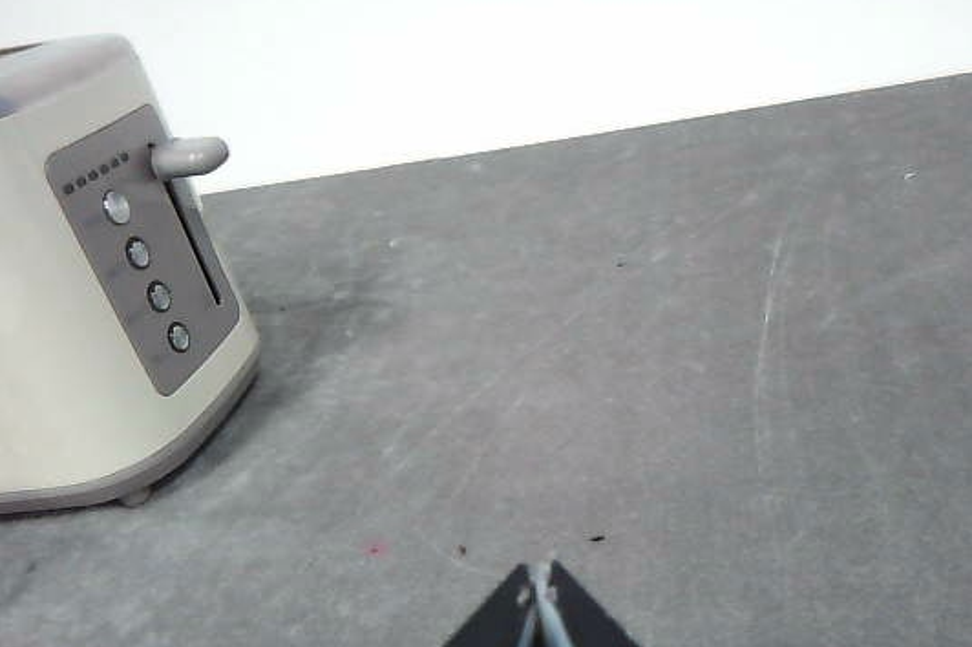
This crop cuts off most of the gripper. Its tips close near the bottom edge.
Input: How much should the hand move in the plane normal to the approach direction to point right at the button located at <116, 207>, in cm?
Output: The alignment correction needed for the button located at <116, 207> in the end effector's frame is 17.6 centimetres to the left and 3.2 centimetres up.
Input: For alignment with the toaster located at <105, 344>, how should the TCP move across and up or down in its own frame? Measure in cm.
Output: It's 18.0 centimetres to the left and 2.1 centimetres down.
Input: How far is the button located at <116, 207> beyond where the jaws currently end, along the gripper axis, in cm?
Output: Close to 24.9 centimetres.
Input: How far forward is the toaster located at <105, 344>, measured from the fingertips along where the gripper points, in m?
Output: 0.227 metres in the pointing direction.
